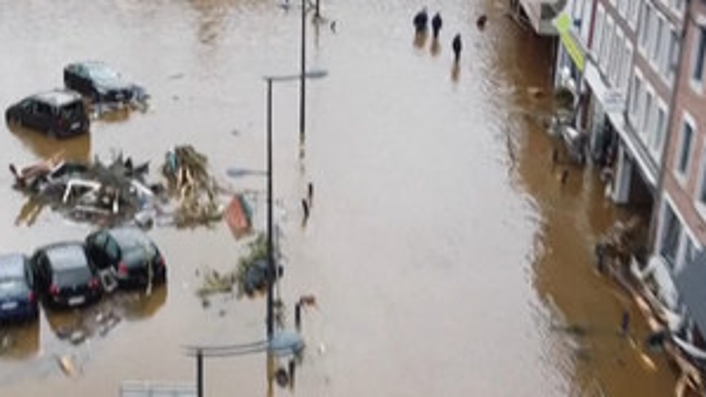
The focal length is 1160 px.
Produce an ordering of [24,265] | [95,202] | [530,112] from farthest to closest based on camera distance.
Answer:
[530,112] → [95,202] → [24,265]

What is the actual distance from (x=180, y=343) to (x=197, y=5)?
114 feet

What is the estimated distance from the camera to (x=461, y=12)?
59.7m

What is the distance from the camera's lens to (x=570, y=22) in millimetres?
44165

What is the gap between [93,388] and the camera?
84.1 feet

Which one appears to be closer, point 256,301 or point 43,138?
point 256,301

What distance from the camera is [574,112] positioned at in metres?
43.1

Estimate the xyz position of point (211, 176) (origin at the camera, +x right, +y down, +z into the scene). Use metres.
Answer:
(-4.60, -0.73, 37.35)

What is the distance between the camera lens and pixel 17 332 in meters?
27.8

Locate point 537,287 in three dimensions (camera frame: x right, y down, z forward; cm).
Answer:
(489, 238, 3133)

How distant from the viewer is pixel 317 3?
56.8 m

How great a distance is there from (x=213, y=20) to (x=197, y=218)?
80.4 ft

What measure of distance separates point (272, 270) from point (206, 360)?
8.92 feet

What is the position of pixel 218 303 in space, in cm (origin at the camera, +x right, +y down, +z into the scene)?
(-348, 271, 2960)

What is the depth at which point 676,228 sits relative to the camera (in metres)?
30.4

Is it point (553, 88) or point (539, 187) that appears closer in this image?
point (539, 187)

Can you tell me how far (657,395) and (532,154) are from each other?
15634 millimetres

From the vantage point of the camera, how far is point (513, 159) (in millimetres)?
40330

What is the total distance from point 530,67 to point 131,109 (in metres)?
17.7

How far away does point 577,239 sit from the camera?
34179 millimetres

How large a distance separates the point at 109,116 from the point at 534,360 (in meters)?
21.8

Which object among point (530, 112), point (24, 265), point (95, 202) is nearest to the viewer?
point (24, 265)
